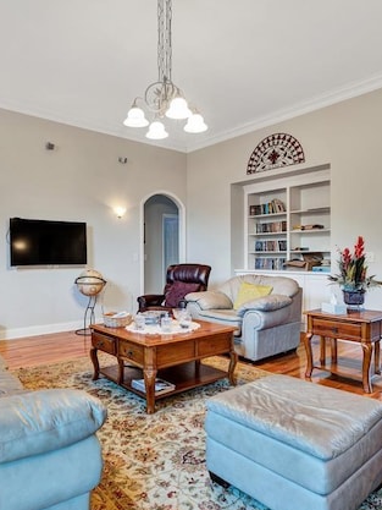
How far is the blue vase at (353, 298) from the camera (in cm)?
335.2
